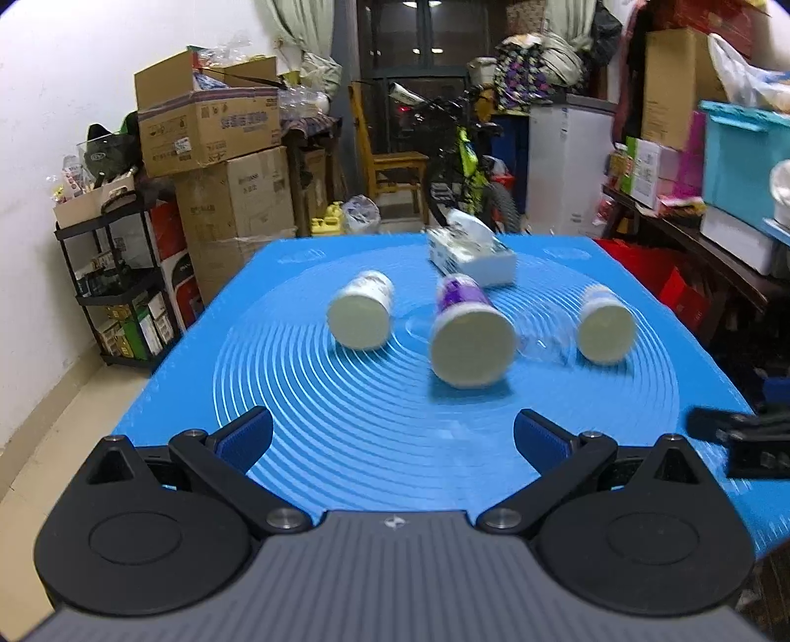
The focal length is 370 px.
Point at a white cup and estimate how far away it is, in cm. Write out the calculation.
Position in the image: (360, 316)
Opposite edges: (327, 308), (390, 312)
Apparent span = sqrt((390 - 327)^2 + (312 - 308)^2) = 63 px
Actual span ≈ 6.5 cm
Distance = focal length * actual span / apparent span = 370 * 6.5 / 63 = 38.2 cm
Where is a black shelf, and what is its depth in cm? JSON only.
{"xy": [114, 276], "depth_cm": 93.0}
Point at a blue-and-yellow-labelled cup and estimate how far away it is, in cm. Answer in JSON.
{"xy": [605, 325], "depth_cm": 33.1}
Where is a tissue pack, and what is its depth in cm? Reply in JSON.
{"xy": [469, 254], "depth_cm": 47.8}
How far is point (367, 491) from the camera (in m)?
0.246
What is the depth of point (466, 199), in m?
1.272
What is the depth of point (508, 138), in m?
2.060
